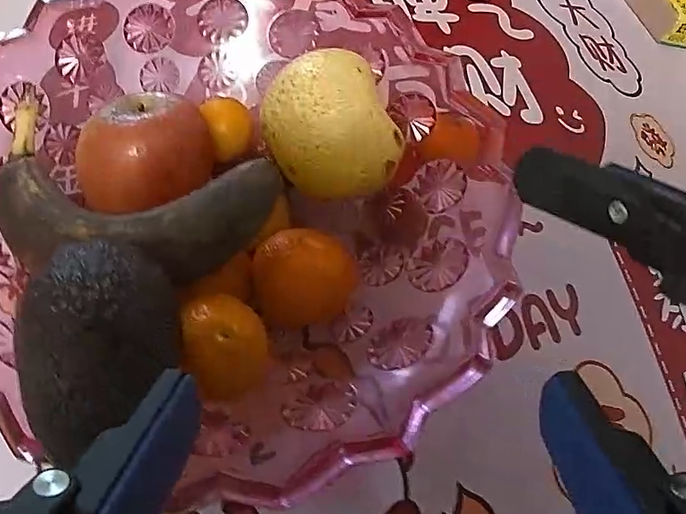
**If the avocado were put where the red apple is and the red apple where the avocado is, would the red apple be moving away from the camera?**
no

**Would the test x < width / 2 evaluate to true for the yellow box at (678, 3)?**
no

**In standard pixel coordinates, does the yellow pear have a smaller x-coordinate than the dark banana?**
no

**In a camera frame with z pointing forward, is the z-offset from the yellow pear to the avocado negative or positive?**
negative

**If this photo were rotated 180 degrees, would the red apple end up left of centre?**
no

